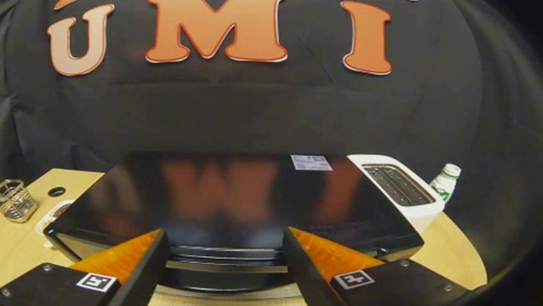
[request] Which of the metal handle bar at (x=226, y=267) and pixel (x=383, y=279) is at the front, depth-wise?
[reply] Pixel (x=383, y=279).
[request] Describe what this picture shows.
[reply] A gripper with orange and black fingers faces a shiny black box-like appliance on a wooden table, with a black curtain and large orange letters behind it.
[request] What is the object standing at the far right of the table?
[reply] It is a white and green bottle.
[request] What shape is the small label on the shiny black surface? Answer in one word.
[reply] Rectangular
